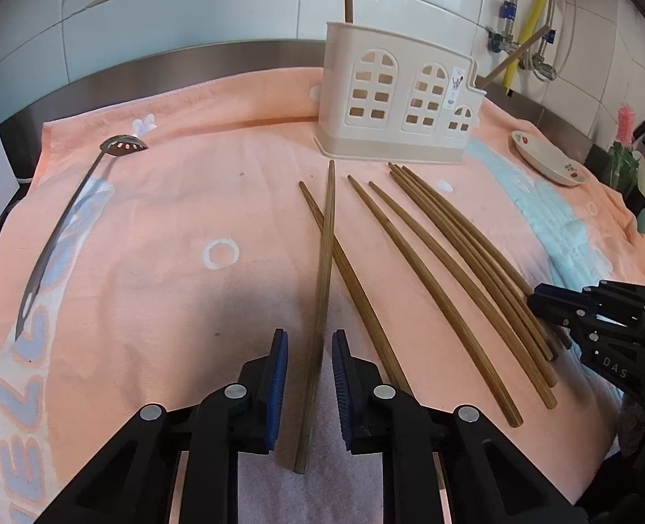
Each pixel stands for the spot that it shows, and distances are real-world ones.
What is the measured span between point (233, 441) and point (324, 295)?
0.11 meters

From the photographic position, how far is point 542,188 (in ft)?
1.11

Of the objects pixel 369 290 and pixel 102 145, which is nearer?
pixel 369 290

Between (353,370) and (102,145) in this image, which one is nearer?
(353,370)

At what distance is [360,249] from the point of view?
190mm

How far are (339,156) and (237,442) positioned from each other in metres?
0.27

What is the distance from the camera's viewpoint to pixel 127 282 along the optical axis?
146 millimetres

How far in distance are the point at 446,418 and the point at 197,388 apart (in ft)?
0.36

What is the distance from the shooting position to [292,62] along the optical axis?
298mm

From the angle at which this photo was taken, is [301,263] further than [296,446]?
Yes

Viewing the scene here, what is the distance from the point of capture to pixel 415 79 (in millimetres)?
219

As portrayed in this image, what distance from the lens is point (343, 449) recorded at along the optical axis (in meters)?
0.10

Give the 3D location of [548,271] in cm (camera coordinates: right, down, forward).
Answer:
(22.1, 0.8, 20.5)

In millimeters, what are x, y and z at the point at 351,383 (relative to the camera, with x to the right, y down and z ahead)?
(10, 39, 83)

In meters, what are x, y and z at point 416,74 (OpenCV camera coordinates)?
(0.093, -0.182, 0.214)

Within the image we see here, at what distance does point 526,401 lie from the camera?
122mm

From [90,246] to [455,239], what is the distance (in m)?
0.28

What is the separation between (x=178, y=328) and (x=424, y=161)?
29.9 centimetres

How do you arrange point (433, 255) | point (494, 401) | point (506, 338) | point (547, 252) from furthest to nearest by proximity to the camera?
point (547, 252) → point (433, 255) → point (506, 338) → point (494, 401)

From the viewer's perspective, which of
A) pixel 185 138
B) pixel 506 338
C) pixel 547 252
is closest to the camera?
pixel 506 338

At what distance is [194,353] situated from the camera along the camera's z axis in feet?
0.41

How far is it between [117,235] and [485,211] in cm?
33.5

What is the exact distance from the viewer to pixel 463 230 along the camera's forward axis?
0.22 meters
